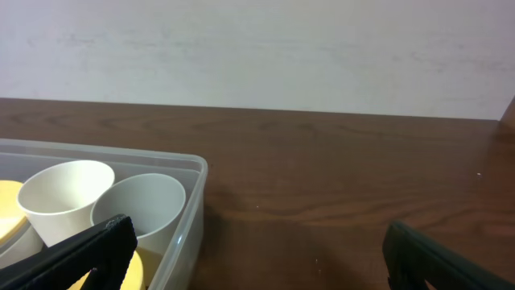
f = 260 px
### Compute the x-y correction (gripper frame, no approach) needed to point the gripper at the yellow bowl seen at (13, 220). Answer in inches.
Left 8.4in, down 3.3in

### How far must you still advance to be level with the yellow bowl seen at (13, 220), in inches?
4.1in

